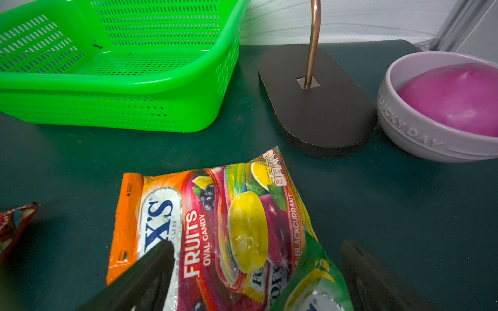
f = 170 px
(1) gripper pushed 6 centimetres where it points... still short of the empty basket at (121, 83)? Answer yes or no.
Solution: Yes
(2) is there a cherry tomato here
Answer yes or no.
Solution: No
